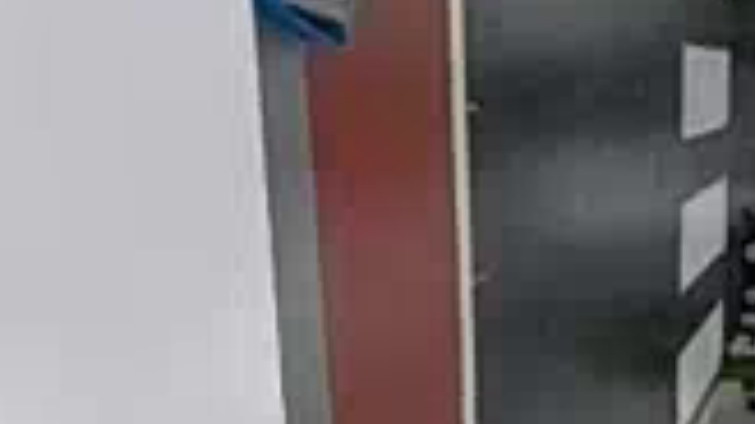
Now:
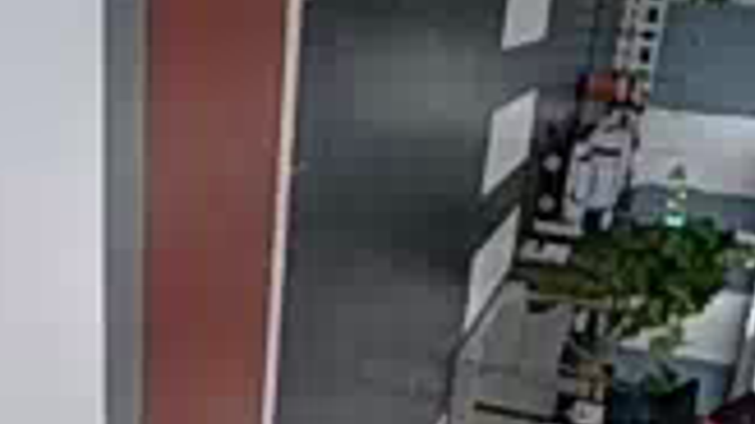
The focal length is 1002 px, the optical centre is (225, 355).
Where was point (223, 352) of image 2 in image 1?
out of view
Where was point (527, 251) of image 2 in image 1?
[737, 347]
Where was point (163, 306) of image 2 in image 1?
out of view
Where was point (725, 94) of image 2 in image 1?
out of view
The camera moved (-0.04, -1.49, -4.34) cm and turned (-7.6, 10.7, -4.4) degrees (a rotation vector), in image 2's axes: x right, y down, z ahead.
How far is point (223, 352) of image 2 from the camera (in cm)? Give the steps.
Match in image 1: out of view, so can't triangulate
Depth ≈ 285.4 cm
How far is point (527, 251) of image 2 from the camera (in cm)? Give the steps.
Match in image 1: (737, 347)
Lens distortion: small
Without the rotation = (737, 347) rotated by (7.6, -10.7, 4.4) degrees = (526, 248)
Parallax in y = 248 - 251 = -3 px, too small to triangulate
Depth ≈ 889.5 cm
